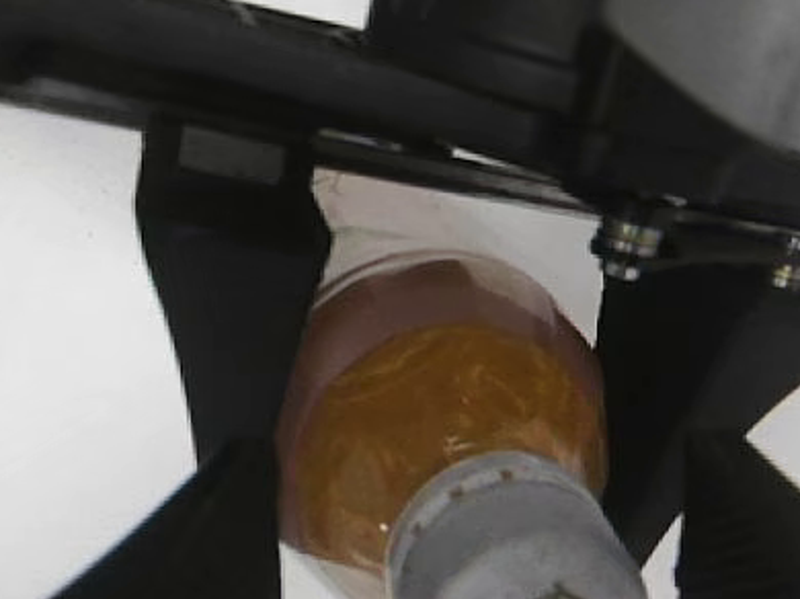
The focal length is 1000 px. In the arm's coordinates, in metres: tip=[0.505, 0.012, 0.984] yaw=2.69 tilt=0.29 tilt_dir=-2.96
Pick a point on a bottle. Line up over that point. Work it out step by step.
Bottle: pixel (444, 421)
Where the gripper would land: (487, 513)
Offset right in the image ≈ 0.000 m
Offset up in the image ≈ 0.003 m
Image right, in the arm's axes = (cos(yaw), sin(yaw)) = (cos(2.69), sin(2.69)) = (-0.900, 0.436)
Image up, in the arm's axes = (-sin(yaw), cos(yaw)) = (-0.436, -0.900)
Move = offset right · image right + offset up · image up = 0.000 · (-0.900, 0.436) + 0.003 · (-0.436, -0.900) = (-0.001, -0.003) m
Target = tip + move = (0.505, 0.012) + (-0.001, -0.003) = (0.504, 0.009) m
Length of the move = √((-0.001)² + (-0.003)²) = 0.003 m
Lined up before the move (within 0.02 m)? 0.003 < 0.02, so yes
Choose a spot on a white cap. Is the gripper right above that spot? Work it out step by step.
White cap: pixel (517, 587)
Where the gripper would land: (487, 513)
Offset right in the image ≈ 0.000 m
Offset up in the image ≈ -0.003 m
Image right, in the arm's axes = (cos(yaw), sin(yaw)) = (cos(2.69), sin(2.69)) = (-0.900, 0.436)
Image up, in the arm's axes = (-sin(yaw), cos(yaw)) = (-0.436, -0.900)
Move = offset right · image right + offset up · image up = 0.000 · (-0.900, 0.436) + (-0.003) · (-0.436, -0.900) = (0.001, 0.003) m
Target = tip + move = (0.505, 0.012) + (0.001, 0.003) = (0.506, 0.015) m
Length of the move = √(0.001² + 0.003²) = 0.003 m
Lined up (within 0.02 m)? 0.003 < 0.02, so yes
